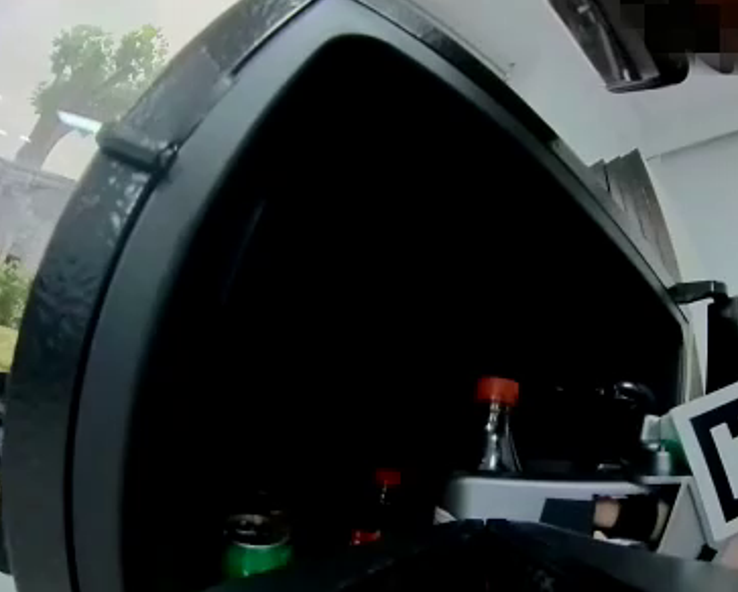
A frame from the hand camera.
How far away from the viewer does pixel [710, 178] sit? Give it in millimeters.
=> It's 1064 millimeters away.
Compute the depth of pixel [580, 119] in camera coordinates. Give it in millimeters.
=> It's about 1247 millimeters away.
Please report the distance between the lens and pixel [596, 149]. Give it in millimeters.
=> About 1232 millimeters from the camera.
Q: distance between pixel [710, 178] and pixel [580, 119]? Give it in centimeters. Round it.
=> Best guess: 89 centimeters.
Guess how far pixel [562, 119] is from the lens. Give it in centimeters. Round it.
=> Approximately 117 centimeters.
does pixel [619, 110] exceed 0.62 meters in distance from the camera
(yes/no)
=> yes
